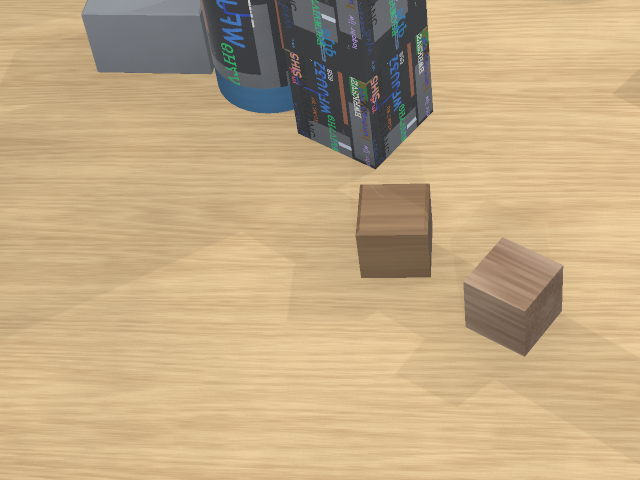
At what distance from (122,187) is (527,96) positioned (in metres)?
0.187

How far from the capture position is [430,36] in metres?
0.673

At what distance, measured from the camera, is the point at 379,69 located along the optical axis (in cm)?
58.2

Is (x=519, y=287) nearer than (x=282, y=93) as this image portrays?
Yes

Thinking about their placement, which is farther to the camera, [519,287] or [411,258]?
[411,258]

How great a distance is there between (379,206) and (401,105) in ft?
0.222

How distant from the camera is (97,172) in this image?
2.078ft

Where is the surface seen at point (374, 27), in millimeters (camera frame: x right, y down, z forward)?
(22, -85, 566)

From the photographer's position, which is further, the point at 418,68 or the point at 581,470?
the point at 418,68

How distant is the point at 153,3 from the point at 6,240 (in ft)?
0.432

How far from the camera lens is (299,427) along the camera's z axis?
52.7 centimetres

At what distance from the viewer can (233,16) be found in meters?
0.610

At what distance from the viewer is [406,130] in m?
0.623

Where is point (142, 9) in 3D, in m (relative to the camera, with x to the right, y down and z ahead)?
(-0.082, -0.107, 0.651)

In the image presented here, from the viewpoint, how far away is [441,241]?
0.583m

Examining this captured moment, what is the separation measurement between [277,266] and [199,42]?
0.132 metres

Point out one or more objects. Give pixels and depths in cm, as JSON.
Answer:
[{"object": "block", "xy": [513, 296], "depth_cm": 52.4}]

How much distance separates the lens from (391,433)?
1.708 ft
